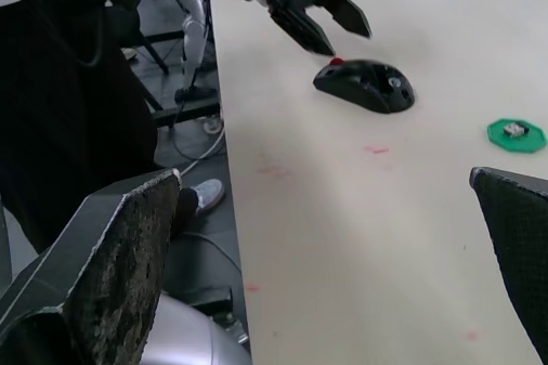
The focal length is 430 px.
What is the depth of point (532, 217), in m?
0.079
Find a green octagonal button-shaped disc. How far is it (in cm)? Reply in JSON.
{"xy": [514, 135], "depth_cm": 36.5}
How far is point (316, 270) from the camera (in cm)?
28.3
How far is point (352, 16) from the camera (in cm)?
50.0
